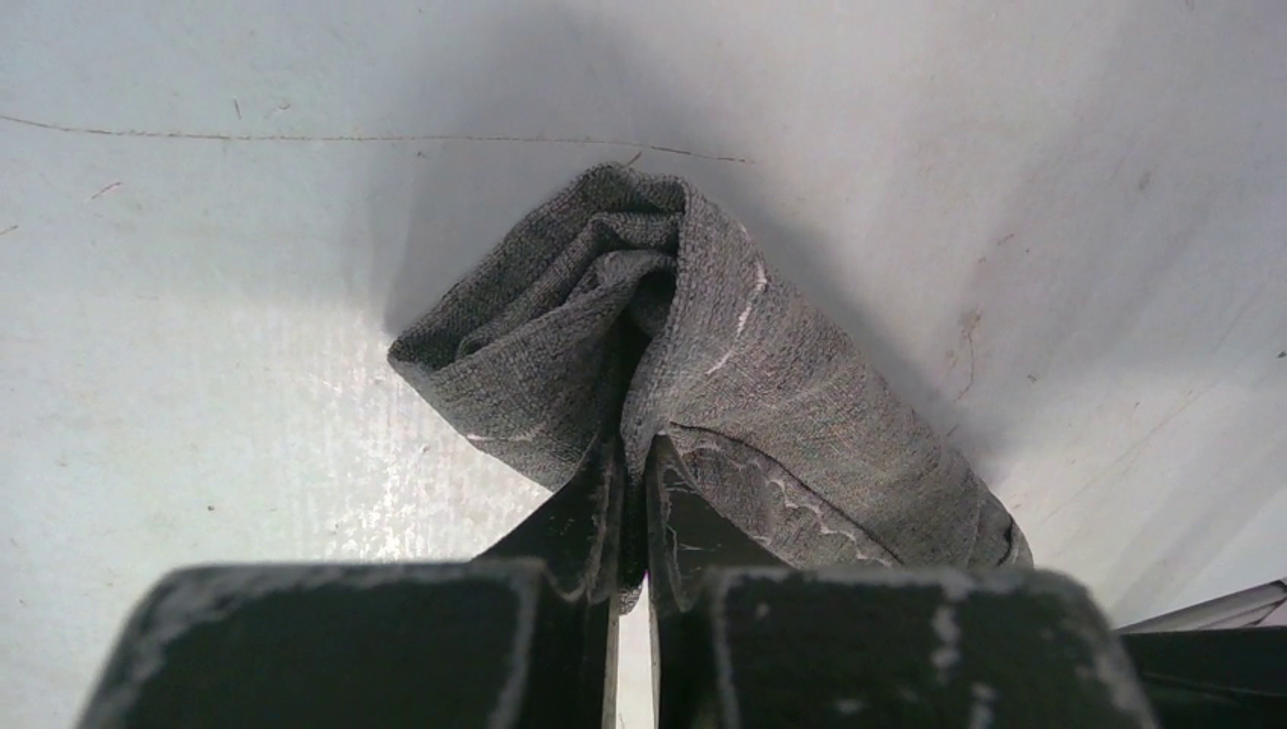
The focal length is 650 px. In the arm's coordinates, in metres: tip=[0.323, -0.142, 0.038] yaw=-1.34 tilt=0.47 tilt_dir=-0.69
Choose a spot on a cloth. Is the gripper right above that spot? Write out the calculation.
Cloth: at (627, 325)
Where the gripper would land: (598, 375)
Gap right in the image ≈ 0.002 m
Gap up in the image ≈ 0.025 m
Image right, in the arm's axes = (cos(yaw), sin(yaw)) = (cos(-1.34), sin(-1.34)) = (0.229, -0.973)
Image up, in the arm's axes = (-sin(yaw), cos(yaw)) = (0.973, 0.229)
Move = gap right · image right + gap up · image up = 0.002 · (0.229, -0.973) + 0.025 · (0.973, 0.229) = (0.025, 0.004) m
Target = tip + move = (0.323, -0.142) + (0.025, 0.004) = (0.348, -0.138) m
Distance to move = √(0.025² + 0.004²) = 0.025 m
Lined up (within 0.02 m)? 0.025 ≥ 0.02, so no
